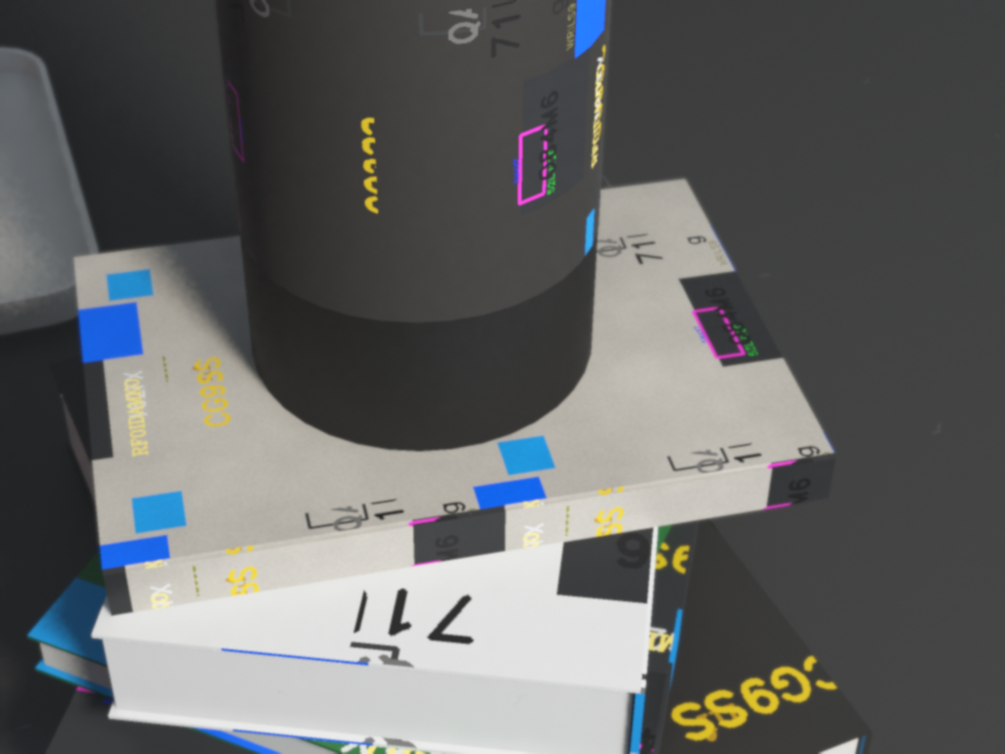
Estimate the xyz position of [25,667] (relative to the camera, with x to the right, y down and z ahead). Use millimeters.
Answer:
(-137, 83, 515)

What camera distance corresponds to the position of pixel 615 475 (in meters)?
0.427

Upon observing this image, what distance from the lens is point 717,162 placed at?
0.714 m

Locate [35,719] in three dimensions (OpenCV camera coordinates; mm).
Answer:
(-130, 95, 501)

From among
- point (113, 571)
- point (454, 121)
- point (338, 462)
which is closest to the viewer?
point (454, 121)

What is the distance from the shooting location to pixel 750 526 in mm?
561

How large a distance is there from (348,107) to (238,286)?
0.395ft

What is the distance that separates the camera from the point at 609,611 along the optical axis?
41.4 cm

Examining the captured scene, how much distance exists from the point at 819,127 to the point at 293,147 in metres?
0.394

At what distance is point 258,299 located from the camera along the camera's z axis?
1.410 feet

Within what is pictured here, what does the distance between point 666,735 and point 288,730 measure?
0.323 ft

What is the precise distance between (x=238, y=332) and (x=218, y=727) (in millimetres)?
103

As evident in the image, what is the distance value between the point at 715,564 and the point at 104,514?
176 mm

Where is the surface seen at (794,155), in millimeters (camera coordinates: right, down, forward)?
(117, -88, 718)

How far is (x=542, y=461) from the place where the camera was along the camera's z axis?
430 mm

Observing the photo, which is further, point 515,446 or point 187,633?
point 515,446

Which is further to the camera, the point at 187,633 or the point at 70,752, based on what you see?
the point at 70,752

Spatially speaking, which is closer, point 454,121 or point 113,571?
point 454,121

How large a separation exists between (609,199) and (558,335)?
9.4 cm

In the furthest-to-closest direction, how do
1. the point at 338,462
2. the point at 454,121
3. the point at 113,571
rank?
1. the point at 338,462
2. the point at 113,571
3. the point at 454,121

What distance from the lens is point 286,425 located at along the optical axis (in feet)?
1.440

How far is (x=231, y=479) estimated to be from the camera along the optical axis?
42.5 centimetres

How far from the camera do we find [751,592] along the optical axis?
0.494 metres
